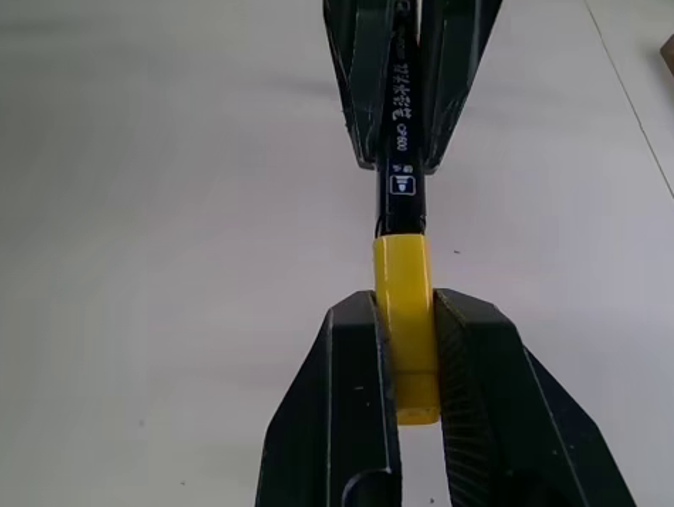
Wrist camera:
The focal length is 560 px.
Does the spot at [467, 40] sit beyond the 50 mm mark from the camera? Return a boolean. True
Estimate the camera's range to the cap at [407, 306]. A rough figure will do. 94 mm.
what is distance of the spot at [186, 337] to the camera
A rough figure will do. 204 mm.
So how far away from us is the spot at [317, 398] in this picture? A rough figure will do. 69 mm.
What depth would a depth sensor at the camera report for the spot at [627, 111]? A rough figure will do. 361 mm.
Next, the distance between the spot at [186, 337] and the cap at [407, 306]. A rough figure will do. 131 mm.
